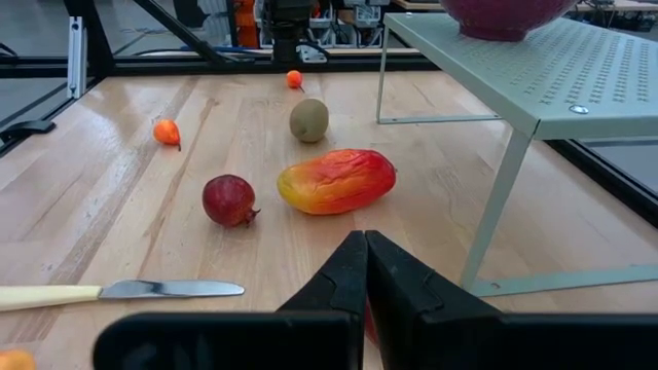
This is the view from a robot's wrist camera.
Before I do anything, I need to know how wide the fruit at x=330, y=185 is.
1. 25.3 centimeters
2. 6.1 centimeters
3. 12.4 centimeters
2
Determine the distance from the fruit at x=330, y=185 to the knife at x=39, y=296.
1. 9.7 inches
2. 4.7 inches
1
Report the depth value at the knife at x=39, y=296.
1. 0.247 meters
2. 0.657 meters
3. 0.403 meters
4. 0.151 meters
1
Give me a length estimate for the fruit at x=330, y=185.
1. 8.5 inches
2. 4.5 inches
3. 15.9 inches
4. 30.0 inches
2
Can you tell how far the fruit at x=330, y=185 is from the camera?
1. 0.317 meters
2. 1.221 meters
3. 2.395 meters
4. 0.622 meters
1
